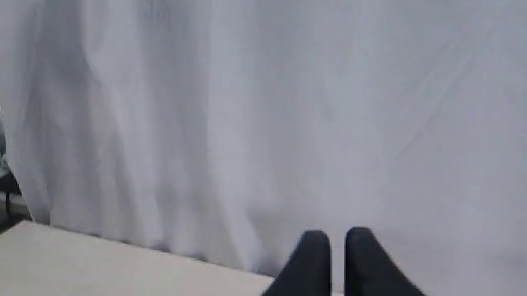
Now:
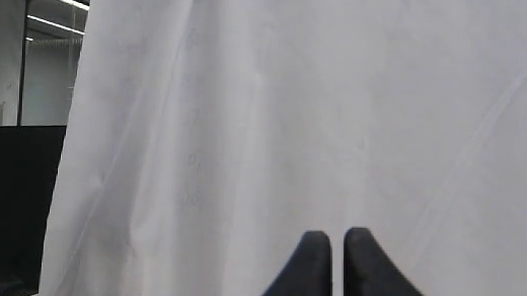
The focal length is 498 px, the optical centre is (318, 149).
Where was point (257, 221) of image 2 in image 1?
[245, 44]
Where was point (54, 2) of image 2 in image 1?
out of view
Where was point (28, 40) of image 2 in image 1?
out of view
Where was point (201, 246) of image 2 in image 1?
[178, 75]
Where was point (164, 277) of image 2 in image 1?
[141, 109]
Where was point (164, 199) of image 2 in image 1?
[122, 14]
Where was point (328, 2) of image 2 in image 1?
out of view
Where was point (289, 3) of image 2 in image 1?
out of view
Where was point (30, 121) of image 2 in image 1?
out of view
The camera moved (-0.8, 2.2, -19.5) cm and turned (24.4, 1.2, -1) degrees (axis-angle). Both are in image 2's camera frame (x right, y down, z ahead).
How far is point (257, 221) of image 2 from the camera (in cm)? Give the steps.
Same point in image 1: (245, 44)
Lens distortion: small
With the camera's turn undone = (245, 44) rotated by (-24.4, -1.2, 1) degrees = (234, 258)
Parallax in y = 258 - 221 = 37 px
Pixels from centre = 258 - 149 = 109 px
Depth = (focal length * move down - pixels from centre * move ahead) / parallax = (498 * 2.2 - 109 * (-19.5)) / 37 = (1095.6 - (-2125.5)) / 37 = 3221.1 / 37 = 87.1 cm
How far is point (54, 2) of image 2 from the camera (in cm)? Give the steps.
Same point in image 1: out of view, so can't triangulate
Estimated depth ~ 457.7 cm
